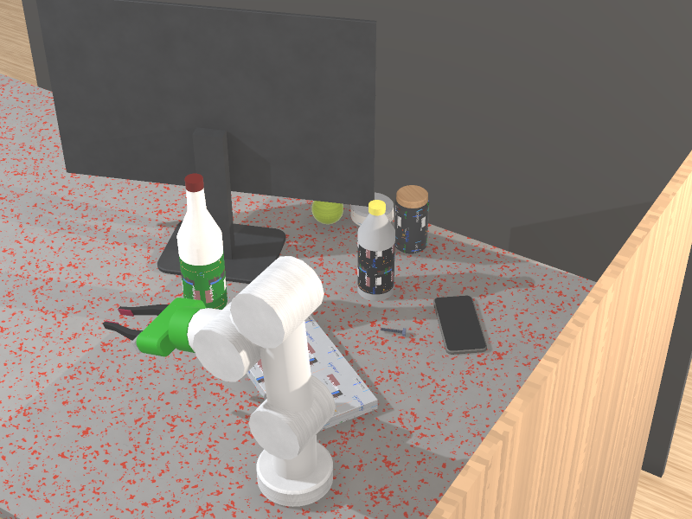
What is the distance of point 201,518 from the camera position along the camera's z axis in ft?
5.664

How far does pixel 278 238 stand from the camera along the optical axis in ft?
7.420

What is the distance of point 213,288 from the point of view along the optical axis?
2003 mm

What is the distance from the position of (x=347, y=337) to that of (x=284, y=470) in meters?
0.373

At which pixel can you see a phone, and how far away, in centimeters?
(459, 324), 206.0 centimeters

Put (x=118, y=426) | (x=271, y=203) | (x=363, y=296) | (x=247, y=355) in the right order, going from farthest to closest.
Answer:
(x=271, y=203), (x=363, y=296), (x=118, y=426), (x=247, y=355)

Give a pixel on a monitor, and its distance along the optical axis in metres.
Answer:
(216,106), 2.038 metres

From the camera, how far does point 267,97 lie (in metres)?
2.006

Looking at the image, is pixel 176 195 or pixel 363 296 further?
pixel 176 195

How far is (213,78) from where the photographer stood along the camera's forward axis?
2.004 meters

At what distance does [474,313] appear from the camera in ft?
6.838

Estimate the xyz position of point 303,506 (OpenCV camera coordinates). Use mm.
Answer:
(-64, 370, 1744)

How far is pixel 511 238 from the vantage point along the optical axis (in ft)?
8.372

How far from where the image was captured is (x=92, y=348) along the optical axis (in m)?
2.026

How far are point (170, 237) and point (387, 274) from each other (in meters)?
0.455

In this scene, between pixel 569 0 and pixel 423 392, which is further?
pixel 569 0

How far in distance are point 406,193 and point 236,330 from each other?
685 millimetres

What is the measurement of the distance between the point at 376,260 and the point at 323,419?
44.8 centimetres

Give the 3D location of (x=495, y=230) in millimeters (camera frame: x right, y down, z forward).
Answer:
(329, -64, 2565)
